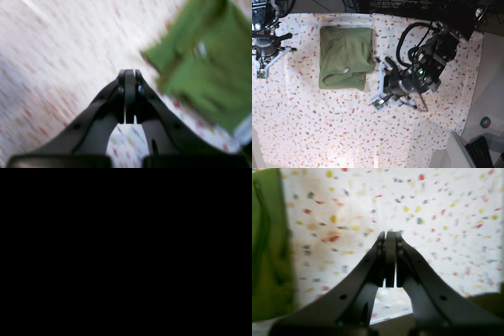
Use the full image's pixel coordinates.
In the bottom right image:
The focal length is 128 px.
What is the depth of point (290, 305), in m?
0.201
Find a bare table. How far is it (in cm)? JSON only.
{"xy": [430, 226], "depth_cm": 25.9}
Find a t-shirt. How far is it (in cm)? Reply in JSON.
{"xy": [261, 261], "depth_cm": 18.2}
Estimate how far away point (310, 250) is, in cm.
20.6
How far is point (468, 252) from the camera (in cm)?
29.1
